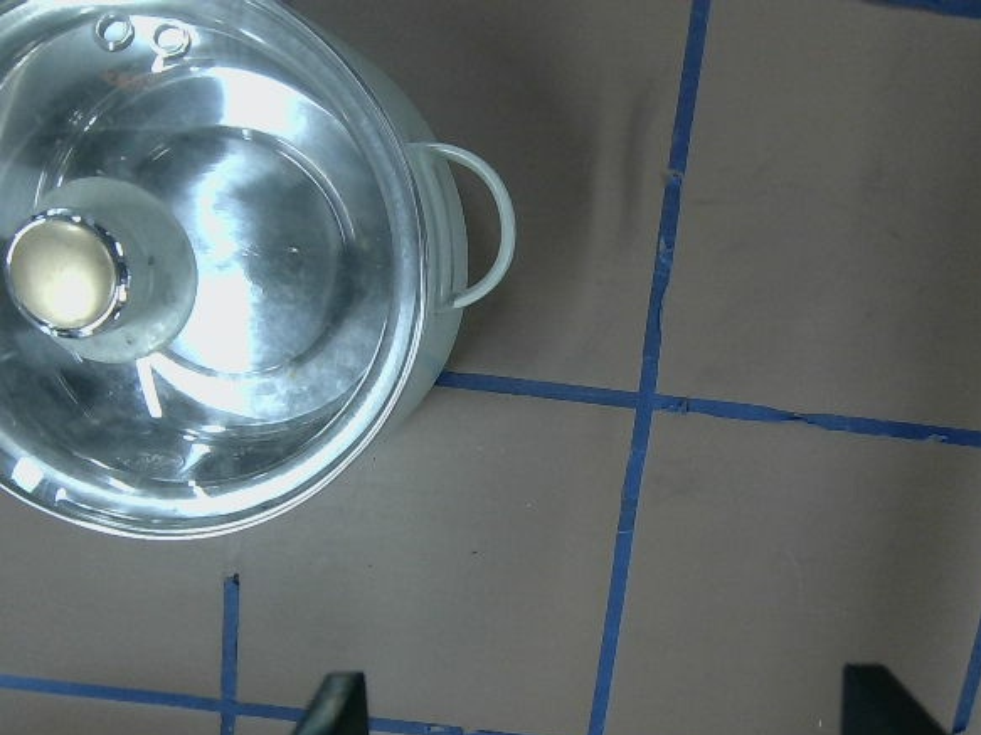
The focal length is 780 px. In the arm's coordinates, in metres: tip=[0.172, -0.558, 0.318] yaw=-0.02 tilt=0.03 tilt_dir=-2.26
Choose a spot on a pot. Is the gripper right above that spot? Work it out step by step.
Pot: at (233, 234)
Where the gripper would land: (573, 427)
Offset right in the image ≈ -0.172 m
Offset up in the image ≈ 0.113 m
Image right, in the arm's axes = (cos(yaw), sin(yaw)) = (cos(-0.02), sin(-0.02)) = (1.000, -0.020)
Image up, in the arm's axes = (-sin(yaw), cos(yaw)) = (0.020, 1.000)
Move = offset right * image right + offset up * image up = -0.172 * (1.000, -0.020) + 0.113 * (0.020, 1.000) = (-0.170, 0.116) m
New position = tip + move = (0.172, -0.558) + (-0.170, 0.116) = (0.002, -0.442) m
Distance to move = sqrt((-0.170)^2 + 0.116^2) = 0.206 m
Lined up (within 0.02 m)? 0.206 >= 0.02, so no
